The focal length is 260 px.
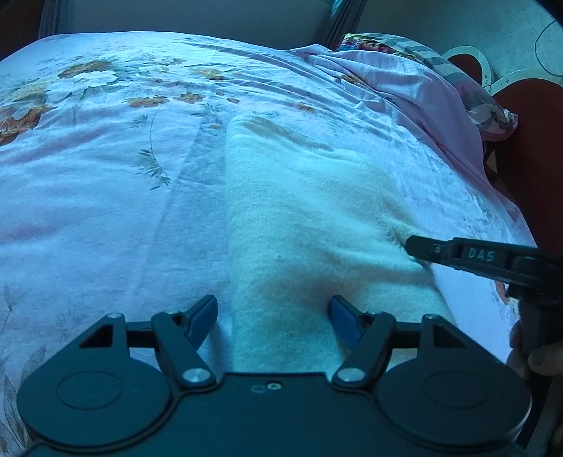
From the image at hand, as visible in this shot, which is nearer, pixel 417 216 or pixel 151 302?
pixel 151 302

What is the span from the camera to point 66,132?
210 mm

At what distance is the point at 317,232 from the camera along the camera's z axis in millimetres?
181

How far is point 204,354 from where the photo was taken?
132mm

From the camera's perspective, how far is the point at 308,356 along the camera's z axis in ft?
0.41

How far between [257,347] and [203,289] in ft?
0.19

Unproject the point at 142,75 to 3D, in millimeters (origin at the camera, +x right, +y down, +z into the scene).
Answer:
(-233, -287, 351)

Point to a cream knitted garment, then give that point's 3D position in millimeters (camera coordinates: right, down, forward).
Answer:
[299,210], at (18, -20, 192)

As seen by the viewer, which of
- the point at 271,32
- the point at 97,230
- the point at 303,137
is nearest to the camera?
the point at 97,230

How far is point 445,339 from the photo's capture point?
7.5 centimetres

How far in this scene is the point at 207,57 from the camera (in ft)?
1.70

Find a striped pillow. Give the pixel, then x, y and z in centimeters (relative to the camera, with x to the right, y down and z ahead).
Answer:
(448, 72), at (60.5, -57.8, 62.0)

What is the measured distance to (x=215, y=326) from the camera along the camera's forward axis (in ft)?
0.48

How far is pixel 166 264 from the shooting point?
16.1cm

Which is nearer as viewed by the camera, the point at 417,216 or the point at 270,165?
the point at 270,165

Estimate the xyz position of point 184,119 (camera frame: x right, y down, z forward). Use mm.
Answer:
(-110, -145, 283)

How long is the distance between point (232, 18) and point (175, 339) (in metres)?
1.82

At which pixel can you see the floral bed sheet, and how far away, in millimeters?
(105,175), 192 millimeters

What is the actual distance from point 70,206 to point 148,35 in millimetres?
888

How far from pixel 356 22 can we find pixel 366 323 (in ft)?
6.45

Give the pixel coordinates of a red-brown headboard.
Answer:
(528, 158)
